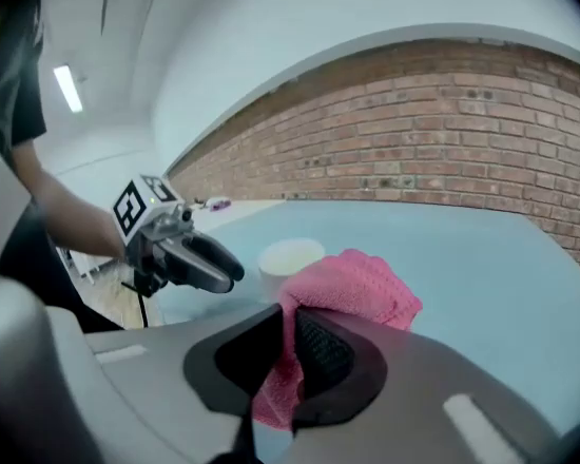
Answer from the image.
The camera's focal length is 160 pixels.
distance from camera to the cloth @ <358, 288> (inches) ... 4
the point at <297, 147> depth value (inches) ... 32
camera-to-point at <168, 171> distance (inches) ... 93
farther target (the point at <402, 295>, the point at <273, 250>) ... point at <273, 250>
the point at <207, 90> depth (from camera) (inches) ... 36
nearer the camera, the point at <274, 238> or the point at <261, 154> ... point at <274, 238>
